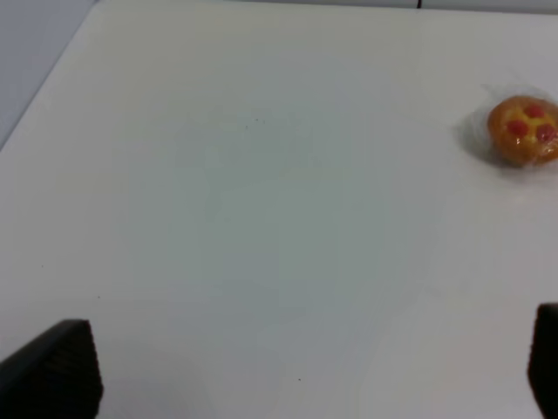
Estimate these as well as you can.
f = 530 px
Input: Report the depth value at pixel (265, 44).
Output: Approximately 57.4 cm
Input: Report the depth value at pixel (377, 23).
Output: Approximately 59.6 cm
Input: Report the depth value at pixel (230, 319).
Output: Approximately 36.0 cm
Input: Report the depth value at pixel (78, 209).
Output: Approximately 42.8 cm
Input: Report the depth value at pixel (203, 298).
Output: Approximately 37.2 cm
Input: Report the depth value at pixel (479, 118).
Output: Approximately 48.9 cm
